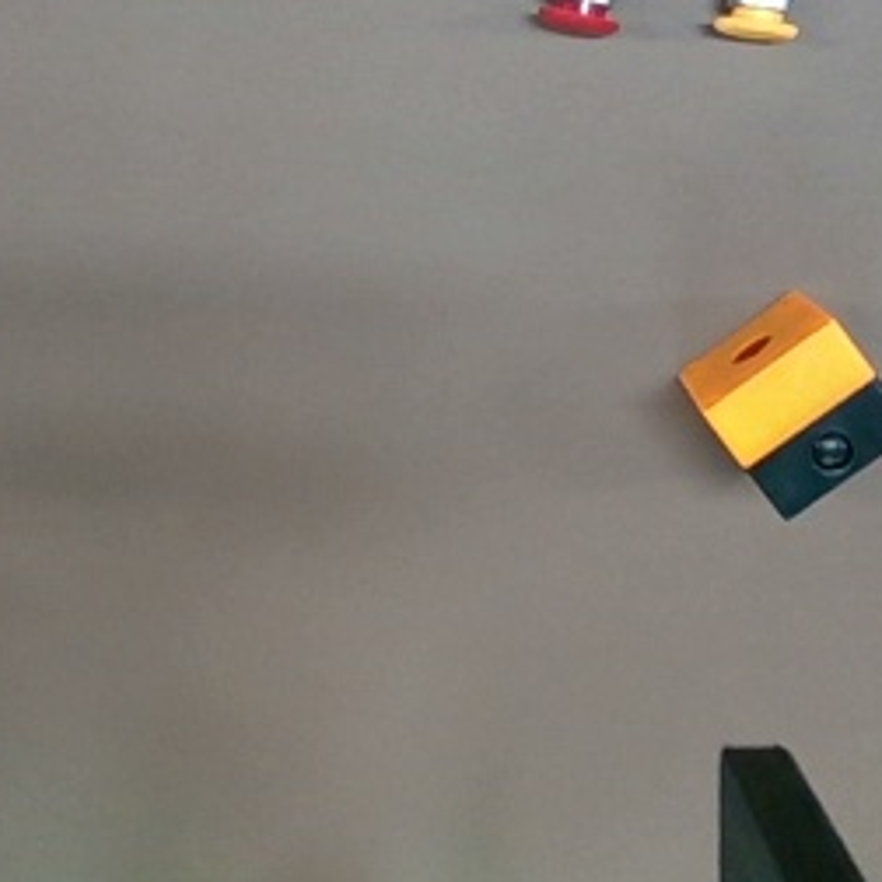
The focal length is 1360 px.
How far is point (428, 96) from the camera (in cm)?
65.5
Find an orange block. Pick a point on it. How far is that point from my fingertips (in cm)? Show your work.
Where the fingertips would meet: pixel (321, 775), depth ≈ 16.4 cm
Orange block: pixel (789, 365), depth ≈ 59.6 cm
Forward = object depth - fingertip depth = 59.6 - 16.4 = 43.2 cm
Right of the fingertips ≈ 17.7 cm
Down from the fingertips ≈ -2.3 cm
Straight-line distance = √(forward² + right² + down²) = √(43.2² + 17.7² + (-2.3)²) = 46.7 cm
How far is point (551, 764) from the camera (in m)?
0.716
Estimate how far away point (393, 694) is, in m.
0.712
